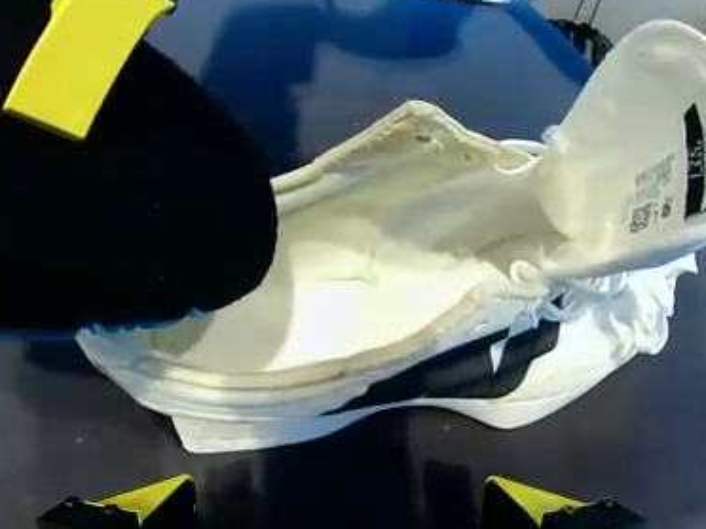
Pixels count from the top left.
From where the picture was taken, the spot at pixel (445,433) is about 0.178 metres away.
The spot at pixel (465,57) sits 0.341 metres from the camera.
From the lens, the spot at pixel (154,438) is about 0.169 metres away.
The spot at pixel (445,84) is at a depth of 0.313 metres.
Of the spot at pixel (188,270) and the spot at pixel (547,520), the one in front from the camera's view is the spot at pixel (547,520).
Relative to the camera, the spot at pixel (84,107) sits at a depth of 0.067 metres.
